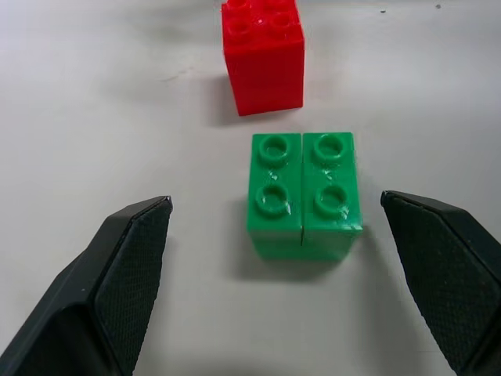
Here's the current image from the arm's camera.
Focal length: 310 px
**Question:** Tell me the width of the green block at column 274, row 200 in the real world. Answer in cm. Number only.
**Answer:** 1.5

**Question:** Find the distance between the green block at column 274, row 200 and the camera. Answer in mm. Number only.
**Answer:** 90

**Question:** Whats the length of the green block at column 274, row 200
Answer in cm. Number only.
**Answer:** 4.1

